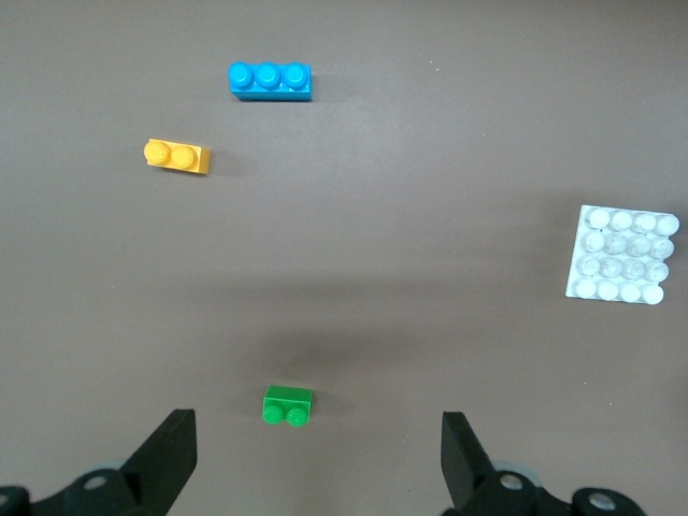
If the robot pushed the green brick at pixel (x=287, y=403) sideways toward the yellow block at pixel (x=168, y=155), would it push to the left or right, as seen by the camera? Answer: left
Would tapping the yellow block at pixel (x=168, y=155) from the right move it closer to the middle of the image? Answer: no
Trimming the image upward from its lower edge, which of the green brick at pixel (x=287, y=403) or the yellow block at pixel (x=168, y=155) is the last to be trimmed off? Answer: the yellow block
